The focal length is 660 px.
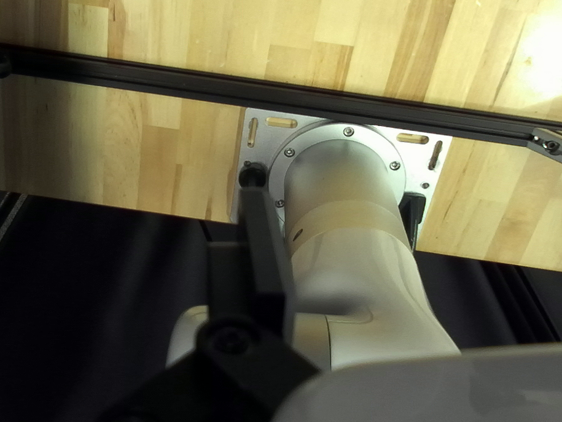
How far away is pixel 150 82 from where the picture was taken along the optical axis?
0.570 metres

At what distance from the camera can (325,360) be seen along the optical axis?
359 mm

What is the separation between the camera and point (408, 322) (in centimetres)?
38.3

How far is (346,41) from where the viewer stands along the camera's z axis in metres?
0.567

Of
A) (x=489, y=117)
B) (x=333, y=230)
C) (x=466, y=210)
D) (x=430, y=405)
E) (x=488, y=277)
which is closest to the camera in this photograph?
(x=430, y=405)

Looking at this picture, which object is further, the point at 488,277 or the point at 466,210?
the point at 488,277

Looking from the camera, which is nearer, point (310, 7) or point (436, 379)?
point (436, 379)

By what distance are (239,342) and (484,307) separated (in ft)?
2.811

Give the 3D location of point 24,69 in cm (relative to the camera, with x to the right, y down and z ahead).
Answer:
(-22.6, -12.6, 55.3)

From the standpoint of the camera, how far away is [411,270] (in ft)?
1.431

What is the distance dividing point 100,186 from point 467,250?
37.5cm

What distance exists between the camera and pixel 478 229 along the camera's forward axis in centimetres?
67.3

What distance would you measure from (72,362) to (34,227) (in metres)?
0.235

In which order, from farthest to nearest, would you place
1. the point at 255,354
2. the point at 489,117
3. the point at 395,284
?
the point at 489,117, the point at 395,284, the point at 255,354

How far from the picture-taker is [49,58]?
0.557m

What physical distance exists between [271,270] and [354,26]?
48.0cm

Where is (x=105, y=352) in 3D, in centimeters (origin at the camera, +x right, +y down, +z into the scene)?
(-22.0, 17.8, 79.4)

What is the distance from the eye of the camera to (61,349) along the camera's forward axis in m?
0.780

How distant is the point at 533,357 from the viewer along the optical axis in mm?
82

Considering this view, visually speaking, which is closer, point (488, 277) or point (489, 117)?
point (489, 117)

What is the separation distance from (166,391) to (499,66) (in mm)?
545

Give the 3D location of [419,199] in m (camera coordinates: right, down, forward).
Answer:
(0.129, -0.011, 0.649)

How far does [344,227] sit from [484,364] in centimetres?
38.4
